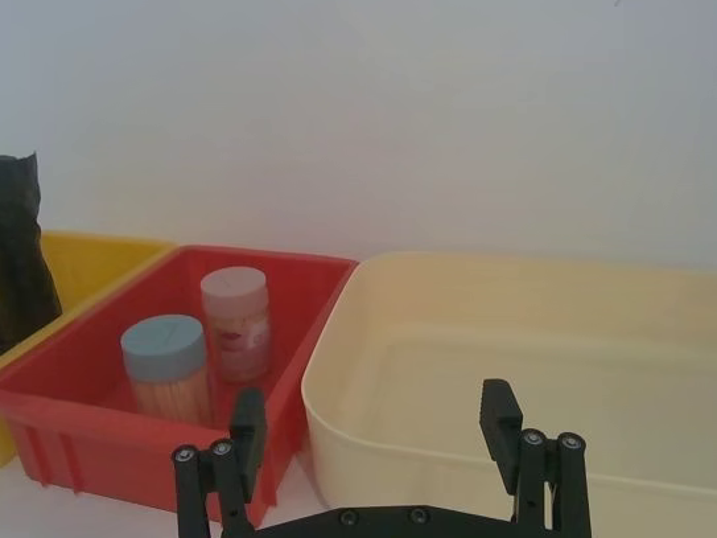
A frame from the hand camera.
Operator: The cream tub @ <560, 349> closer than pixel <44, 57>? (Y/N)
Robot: Y
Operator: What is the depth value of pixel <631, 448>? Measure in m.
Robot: approximately 0.351 m
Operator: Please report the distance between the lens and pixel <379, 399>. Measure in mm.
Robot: approximately 396 mm
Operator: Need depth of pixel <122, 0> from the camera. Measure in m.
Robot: approximately 0.497 m
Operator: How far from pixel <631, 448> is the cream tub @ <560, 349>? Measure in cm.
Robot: approximately 12.0 cm
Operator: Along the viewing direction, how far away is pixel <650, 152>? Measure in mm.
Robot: approximately 462 mm
